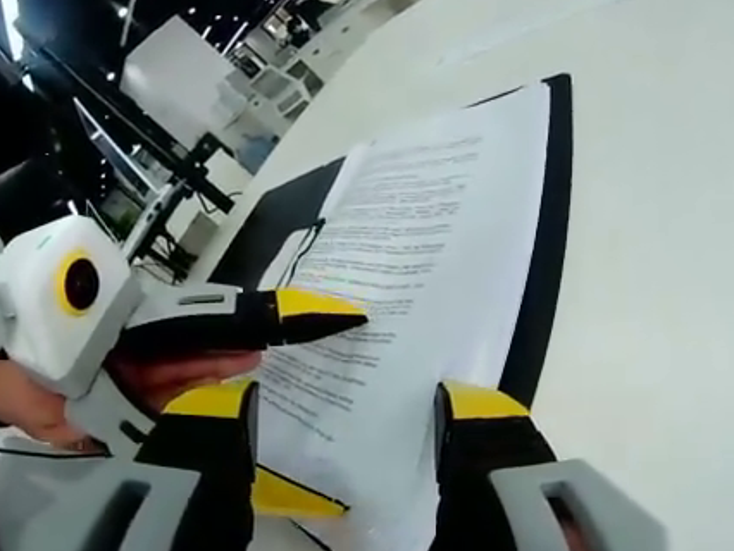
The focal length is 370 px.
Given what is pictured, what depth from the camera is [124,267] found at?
14.8cm

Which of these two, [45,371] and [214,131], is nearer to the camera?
[45,371]

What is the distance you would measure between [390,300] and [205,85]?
15.524ft

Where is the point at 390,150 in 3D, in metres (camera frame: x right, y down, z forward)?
(0.022, -0.111, 0.314)

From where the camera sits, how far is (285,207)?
0.458 m

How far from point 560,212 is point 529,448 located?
0.401ft

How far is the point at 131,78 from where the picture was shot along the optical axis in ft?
11.412

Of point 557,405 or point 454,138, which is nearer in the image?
point 557,405

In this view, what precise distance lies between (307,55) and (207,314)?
3.036 metres

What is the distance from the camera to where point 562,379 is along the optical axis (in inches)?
4.75

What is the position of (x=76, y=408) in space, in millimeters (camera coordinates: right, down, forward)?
(-130, 67, 120)

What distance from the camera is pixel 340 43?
7.580 ft

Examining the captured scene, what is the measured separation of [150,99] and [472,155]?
4964 millimetres

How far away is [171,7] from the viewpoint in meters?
3.414

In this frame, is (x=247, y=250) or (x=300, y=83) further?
(x=300, y=83)

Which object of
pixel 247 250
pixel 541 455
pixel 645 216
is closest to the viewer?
pixel 541 455

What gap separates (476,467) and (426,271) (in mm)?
132

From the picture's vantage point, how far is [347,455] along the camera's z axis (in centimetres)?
15.3

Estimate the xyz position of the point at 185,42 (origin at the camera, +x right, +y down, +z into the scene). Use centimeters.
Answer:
(-240.1, -305.9, 366.9)

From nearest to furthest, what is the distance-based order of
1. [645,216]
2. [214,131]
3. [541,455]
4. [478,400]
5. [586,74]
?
1. [541,455]
2. [478,400]
3. [645,216]
4. [586,74]
5. [214,131]

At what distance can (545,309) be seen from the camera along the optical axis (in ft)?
0.464

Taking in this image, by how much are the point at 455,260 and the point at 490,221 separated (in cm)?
2.9

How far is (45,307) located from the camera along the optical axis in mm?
101
